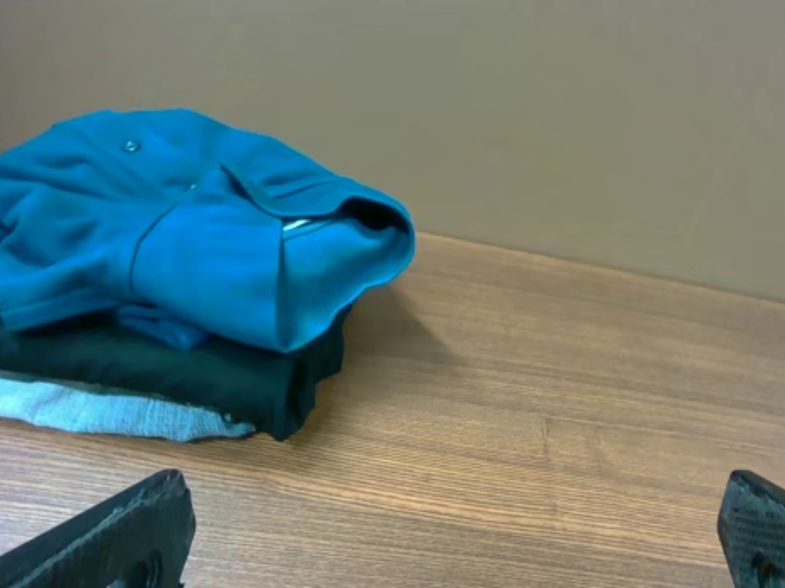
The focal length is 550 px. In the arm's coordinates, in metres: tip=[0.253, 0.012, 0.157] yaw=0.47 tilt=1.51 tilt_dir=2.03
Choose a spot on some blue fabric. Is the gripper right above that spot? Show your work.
Blue fabric: at (154, 218)
Where the gripper would land: below the picture
Offset right in the picture: about -0.165 m
Offset up in the picture: about 0.227 m
Picture right, in the arm's axes = (cos(yaw), sin(yaw)) = (cos(0.47), sin(0.47)) = (0.892, 0.453)
Picture up, in the arm's axes = (-sin(yaw), cos(yaw)) = (-0.453, 0.892)
Move = offset right * picture right + offset up * picture up = -0.165 * (0.892, 0.453) + 0.227 * (-0.453, 0.892) = (-0.250, 0.128) m
Goal = tip + move = (0.253, 0.012) + (-0.250, 0.128) = (0.003, 0.140) m
Length of the move = sqrt((-0.250)^2 + 0.128^2) = 0.281 m
Lined up (within 0.02 m)? 0.281 >= 0.02, so no
